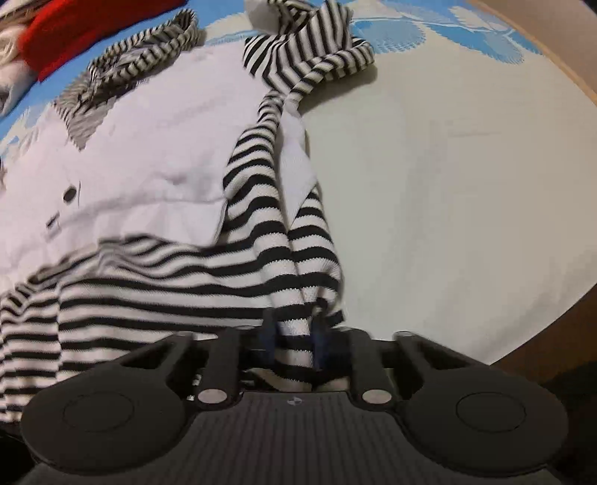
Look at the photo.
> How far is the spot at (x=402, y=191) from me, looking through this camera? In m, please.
approximately 0.187 meters
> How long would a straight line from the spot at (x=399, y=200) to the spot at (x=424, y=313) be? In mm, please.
approximately 80 millimeters
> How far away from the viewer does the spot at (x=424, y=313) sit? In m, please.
approximately 0.155 meters
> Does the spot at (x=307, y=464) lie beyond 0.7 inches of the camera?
yep
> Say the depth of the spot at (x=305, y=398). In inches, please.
approximately 2.3 inches
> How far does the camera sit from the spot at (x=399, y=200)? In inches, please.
approximately 7.3 inches
